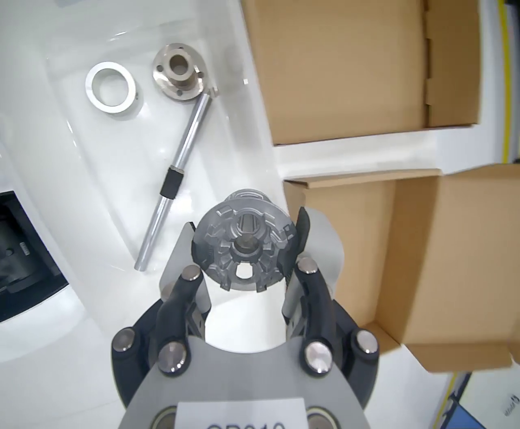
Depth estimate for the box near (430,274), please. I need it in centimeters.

29.6

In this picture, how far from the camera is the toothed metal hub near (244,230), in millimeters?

108

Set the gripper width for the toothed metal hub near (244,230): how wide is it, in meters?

0.057

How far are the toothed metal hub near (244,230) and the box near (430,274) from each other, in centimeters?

35.4

